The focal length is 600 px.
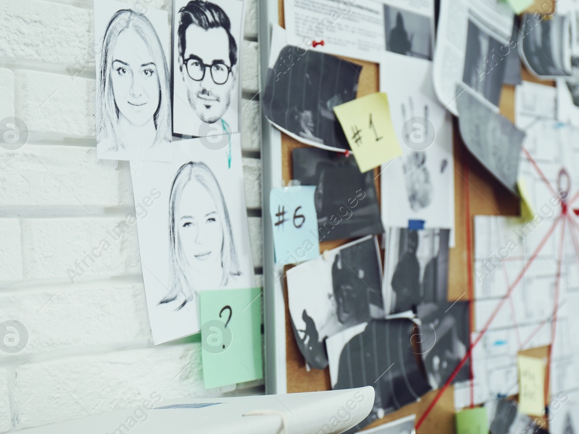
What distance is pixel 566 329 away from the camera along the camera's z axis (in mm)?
1080

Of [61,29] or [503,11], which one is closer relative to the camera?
[61,29]

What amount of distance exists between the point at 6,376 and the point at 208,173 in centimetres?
29

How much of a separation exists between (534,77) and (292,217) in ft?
1.96

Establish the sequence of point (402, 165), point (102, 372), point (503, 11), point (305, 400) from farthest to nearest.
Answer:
1. point (503, 11)
2. point (402, 165)
3. point (102, 372)
4. point (305, 400)

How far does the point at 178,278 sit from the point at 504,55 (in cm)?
68

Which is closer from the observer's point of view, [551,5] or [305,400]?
[305,400]

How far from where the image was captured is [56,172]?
0.58 m

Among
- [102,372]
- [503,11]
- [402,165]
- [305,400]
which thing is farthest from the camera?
[503,11]

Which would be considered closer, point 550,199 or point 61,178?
point 61,178

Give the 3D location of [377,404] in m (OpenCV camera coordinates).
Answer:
(0.12, 0.25, 0.79)

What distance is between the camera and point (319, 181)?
750 millimetres

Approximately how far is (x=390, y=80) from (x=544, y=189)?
0.41 metres

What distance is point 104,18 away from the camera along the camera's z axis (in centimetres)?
61

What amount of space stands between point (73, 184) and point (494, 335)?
693 mm

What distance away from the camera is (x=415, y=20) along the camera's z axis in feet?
2.85

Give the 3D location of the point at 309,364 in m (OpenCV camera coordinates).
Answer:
(0.02, 0.18, 0.72)

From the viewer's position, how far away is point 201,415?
0.47 m

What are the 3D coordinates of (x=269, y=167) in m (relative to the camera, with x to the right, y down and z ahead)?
(-0.02, -0.06, 0.71)

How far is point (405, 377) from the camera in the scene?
2.70 feet

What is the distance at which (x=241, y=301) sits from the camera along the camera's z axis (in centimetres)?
70

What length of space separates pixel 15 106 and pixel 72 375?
0.85 ft

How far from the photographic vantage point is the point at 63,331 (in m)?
0.58
